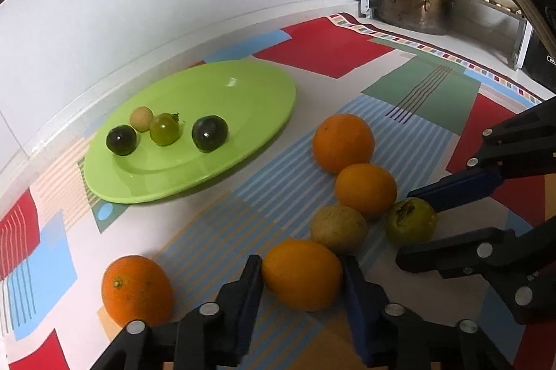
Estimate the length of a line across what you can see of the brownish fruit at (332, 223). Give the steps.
Actual size ≈ 2.7 cm
Endpoints: (315, 214), (363, 241)
Size in pixels = √((363 - 315)² + (241 - 214)²) = 55 px
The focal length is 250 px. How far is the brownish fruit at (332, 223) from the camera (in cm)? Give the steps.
Distance from the camera = focal length × actual size / size in pixels = 250 × 2.7 / 55 = 12.3 cm
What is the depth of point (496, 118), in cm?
21.0
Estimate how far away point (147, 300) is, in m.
0.091
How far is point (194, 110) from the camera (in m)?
0.222
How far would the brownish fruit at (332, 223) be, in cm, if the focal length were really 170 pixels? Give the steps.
Distance from the camera = focal length × actual size / size in pixels = 170 × 2.7 / 55 = 8.3 cm
